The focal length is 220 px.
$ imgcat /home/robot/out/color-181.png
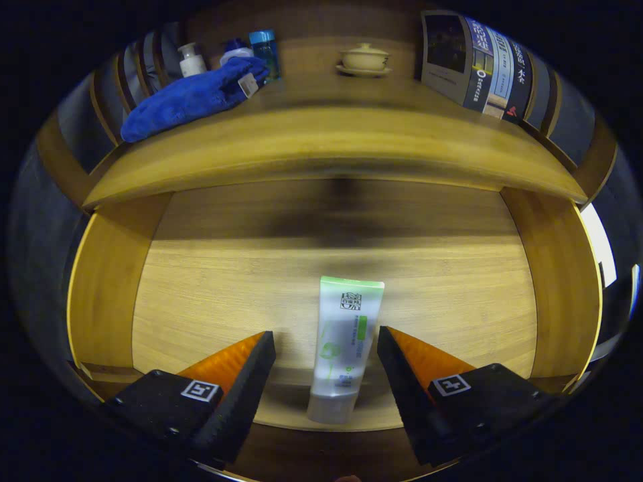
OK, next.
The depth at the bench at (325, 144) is 0.118 metres.
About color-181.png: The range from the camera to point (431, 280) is 0.193 metres.
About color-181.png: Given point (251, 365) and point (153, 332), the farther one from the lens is point (153, 332).
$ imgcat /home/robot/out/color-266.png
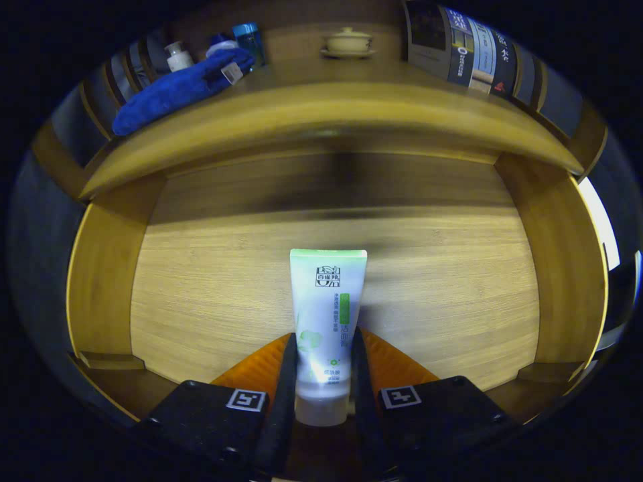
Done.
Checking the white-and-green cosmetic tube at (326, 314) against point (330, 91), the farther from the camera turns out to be point (330, 91).
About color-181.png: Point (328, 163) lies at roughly 0.117 metres from the camera.
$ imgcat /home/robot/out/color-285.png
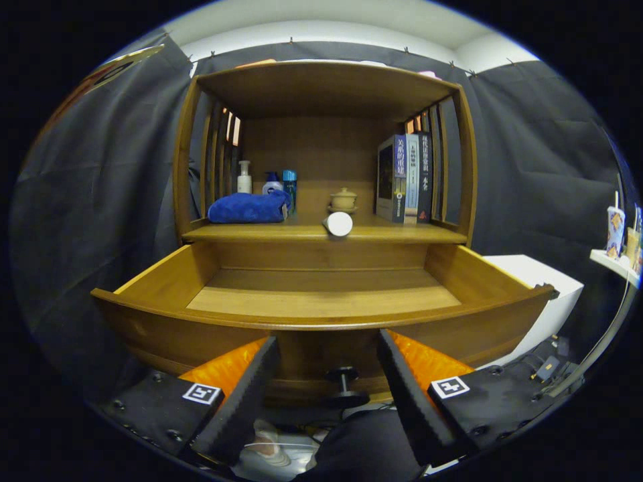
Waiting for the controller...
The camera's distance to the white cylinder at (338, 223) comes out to 0.348 metres.
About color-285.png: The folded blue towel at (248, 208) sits 0.493 metres from the camera.
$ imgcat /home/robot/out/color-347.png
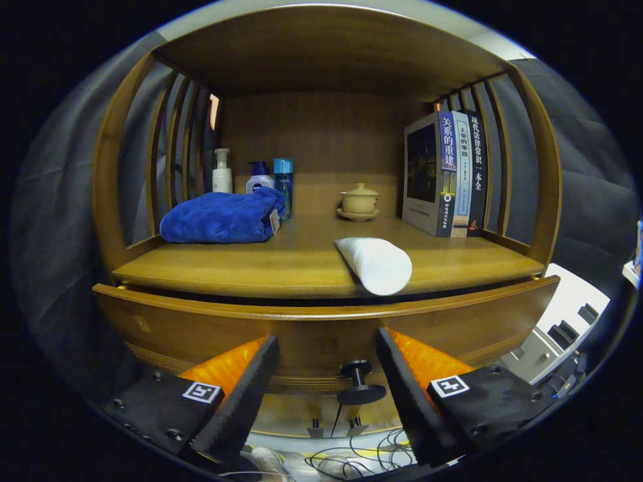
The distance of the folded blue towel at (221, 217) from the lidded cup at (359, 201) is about 0.283 metres.
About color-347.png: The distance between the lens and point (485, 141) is 0.290 metres.
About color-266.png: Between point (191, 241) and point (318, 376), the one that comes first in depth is point (318, 376).
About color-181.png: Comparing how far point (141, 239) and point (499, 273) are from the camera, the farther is point (141, 239).
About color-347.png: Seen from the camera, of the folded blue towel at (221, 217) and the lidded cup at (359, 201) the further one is the lidded cup.
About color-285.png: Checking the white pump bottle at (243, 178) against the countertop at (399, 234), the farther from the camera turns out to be the white pump bottle.
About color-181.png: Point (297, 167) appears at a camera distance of 0.120 metres.
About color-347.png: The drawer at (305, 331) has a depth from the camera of 0.138 metres.
